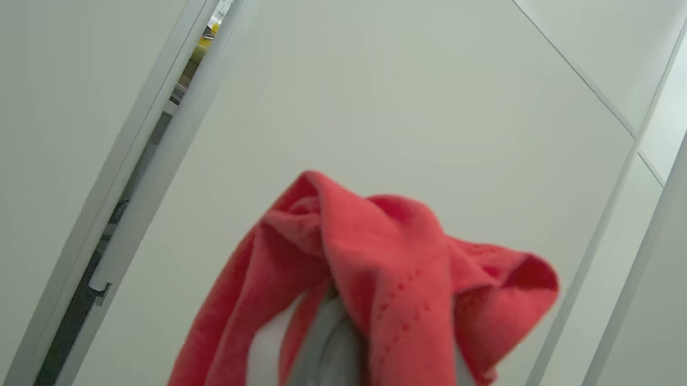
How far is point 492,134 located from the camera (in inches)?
30.26

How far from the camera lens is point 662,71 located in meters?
0.97

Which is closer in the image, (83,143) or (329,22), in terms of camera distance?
(83,143)

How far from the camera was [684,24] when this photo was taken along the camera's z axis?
97.6 cm

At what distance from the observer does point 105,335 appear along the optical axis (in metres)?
0.56

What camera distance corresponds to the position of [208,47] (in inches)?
21.40

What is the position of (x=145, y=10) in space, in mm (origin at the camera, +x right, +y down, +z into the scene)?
(-237, -220, 513)

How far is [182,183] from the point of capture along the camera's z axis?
0.57 metres

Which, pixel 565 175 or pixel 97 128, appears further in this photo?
pixel 565 175

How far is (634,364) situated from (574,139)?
49.6 centimetres

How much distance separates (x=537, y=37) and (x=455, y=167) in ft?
1.01

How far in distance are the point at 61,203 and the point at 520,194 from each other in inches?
31.23

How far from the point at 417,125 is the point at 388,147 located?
0.221 feet

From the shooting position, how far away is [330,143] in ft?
2.09

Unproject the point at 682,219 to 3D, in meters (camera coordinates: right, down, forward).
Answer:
(0.702, 0.052, 0.751)

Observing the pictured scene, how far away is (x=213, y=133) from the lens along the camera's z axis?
1.865 ft

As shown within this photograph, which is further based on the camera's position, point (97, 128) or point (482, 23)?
point (482, 23)
